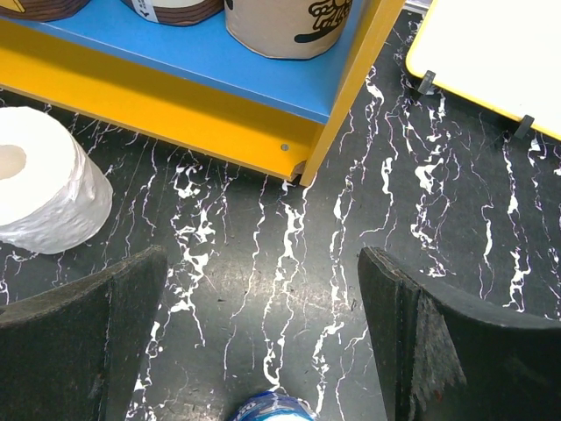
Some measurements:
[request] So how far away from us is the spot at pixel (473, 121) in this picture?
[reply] 48.8 cm
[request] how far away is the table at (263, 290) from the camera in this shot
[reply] 37.6 cm
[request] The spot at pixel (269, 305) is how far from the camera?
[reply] 37.2 cm
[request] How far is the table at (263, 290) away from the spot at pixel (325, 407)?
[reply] 13.3 cm
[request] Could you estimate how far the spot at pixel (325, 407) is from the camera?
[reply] 34.7 cm
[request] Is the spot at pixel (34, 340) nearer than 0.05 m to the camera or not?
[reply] No
